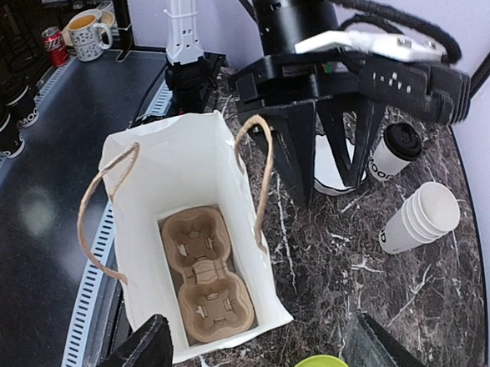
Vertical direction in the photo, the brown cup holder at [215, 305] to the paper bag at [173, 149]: up.
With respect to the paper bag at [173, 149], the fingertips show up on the right side of the frame.
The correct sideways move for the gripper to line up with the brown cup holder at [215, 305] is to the left.
